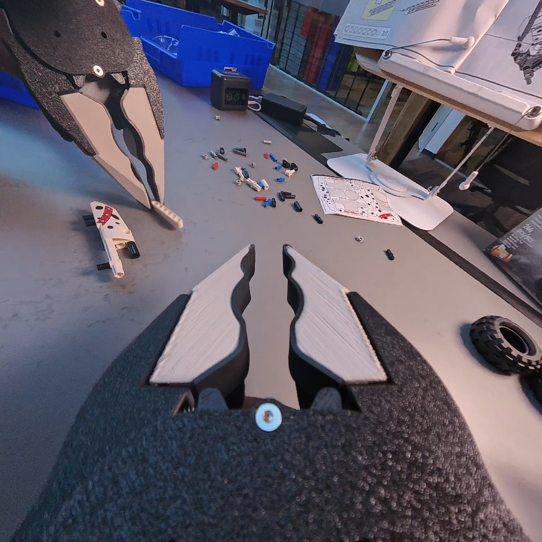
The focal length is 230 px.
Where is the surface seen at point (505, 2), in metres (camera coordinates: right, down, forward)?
(0.265, -0.304, 0.257)

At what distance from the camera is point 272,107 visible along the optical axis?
537mm

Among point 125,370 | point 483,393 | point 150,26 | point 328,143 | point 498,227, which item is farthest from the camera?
point 498,227

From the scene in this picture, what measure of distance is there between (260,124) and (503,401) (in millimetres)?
569

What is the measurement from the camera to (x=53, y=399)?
0.132 metres

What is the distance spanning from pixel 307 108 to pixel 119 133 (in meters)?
3.627

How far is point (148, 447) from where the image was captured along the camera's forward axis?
4.7cm

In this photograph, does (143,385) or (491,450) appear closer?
(143,385)

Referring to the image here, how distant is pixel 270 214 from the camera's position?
0.972 ft

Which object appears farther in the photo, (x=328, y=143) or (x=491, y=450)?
(x=328, y=143)

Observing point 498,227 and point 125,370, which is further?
point 498,227

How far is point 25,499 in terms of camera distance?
0.353 ft

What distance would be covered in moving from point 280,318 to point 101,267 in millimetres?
150

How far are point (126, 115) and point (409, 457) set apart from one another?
0.277m

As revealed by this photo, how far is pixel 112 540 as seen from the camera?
0.037 m

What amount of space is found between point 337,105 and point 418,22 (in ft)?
14.320

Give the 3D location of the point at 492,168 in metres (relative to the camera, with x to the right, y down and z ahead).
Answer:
(1.665, -0.772, 1.710)

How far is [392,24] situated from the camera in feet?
1.013

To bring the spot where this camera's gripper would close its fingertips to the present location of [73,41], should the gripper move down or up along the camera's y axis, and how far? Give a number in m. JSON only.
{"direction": "up", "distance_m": 0.147}

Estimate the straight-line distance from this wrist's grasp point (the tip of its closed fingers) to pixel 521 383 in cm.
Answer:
27.6

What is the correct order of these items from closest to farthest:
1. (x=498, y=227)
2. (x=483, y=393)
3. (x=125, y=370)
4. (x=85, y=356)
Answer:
(x=125, y=370) < (x=85, y=356) < (x=483, y=393) < (x=498, y=227)

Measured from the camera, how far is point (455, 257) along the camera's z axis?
334 mm

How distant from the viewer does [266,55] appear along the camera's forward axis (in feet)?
1.985

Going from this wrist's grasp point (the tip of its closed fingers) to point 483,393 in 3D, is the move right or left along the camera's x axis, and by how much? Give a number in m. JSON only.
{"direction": "right", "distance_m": 0.188}

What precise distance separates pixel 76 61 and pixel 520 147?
2497 mm

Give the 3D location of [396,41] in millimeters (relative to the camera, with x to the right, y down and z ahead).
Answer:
(169, -309, 307)

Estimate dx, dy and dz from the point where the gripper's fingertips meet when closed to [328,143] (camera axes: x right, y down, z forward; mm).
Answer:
(131, -276, 365)
